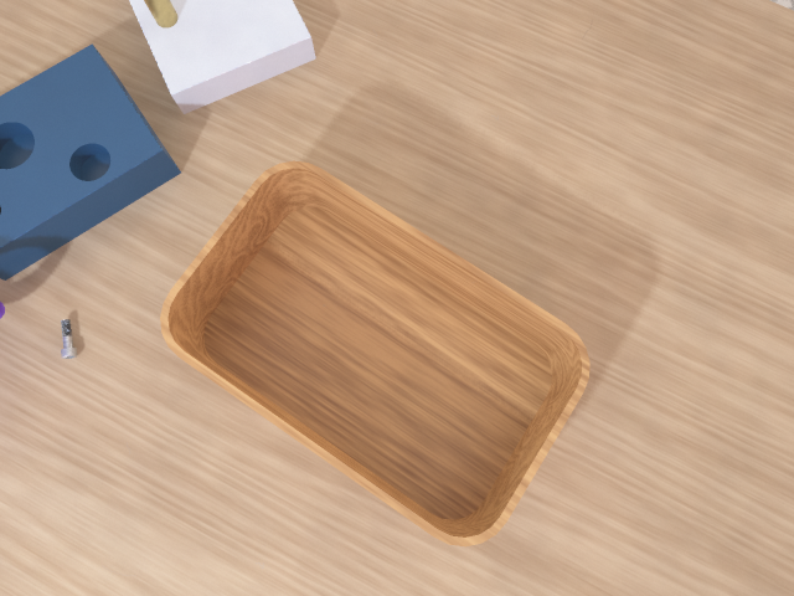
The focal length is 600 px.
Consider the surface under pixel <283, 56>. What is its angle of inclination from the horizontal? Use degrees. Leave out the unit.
89
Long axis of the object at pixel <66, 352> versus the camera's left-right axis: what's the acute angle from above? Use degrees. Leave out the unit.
77
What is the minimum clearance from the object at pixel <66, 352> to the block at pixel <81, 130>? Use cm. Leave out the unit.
4.9
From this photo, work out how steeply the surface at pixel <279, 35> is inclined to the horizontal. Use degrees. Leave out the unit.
0
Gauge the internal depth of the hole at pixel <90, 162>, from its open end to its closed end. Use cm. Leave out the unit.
1.4
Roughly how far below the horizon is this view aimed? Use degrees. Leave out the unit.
77
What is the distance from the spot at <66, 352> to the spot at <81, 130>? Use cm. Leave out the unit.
14.6
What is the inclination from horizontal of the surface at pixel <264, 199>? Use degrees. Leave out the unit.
90
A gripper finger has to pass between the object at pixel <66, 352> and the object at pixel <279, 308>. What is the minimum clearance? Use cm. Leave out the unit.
7.9
